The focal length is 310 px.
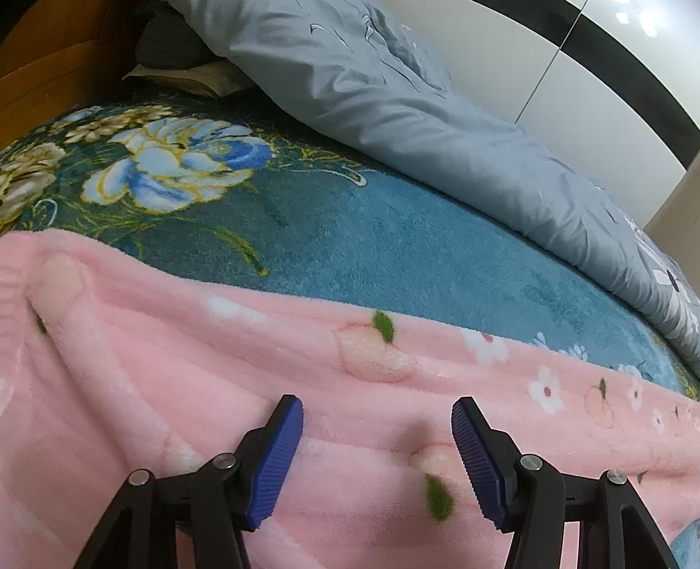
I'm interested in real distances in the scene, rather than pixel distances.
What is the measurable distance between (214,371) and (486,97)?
5.232ft

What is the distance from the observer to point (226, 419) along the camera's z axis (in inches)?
4.08

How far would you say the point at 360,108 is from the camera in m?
0.297

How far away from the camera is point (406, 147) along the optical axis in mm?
307

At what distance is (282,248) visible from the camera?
7.85 inches

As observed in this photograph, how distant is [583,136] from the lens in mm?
1108

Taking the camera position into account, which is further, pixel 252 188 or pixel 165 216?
pixel 252 188

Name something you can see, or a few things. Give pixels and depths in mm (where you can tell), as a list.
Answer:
- pink fleece garment (277,381): 124 mm
- teal floral bed cover (369,246): 226 mm
- wooden headboard (30,75)

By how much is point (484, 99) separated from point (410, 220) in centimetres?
139.1

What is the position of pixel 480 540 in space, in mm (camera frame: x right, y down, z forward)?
(54, 108, 89)

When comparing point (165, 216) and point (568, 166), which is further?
point (568, 166)

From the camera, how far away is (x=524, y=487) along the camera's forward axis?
0.057 meters

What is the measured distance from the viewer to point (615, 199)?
47.54 inches

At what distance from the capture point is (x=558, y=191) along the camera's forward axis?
35.6cm

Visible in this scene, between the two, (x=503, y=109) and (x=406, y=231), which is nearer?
(x=406, y=231)

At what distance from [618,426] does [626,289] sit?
0.265 metres

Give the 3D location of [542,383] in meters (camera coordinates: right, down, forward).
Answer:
(0.125, 0.062, 0.167)

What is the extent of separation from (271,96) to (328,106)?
0.079 metres
